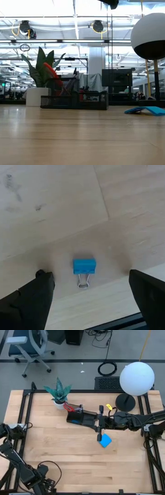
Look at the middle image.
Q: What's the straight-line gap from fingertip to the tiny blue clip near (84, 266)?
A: 0.4 inches from the fingertips.
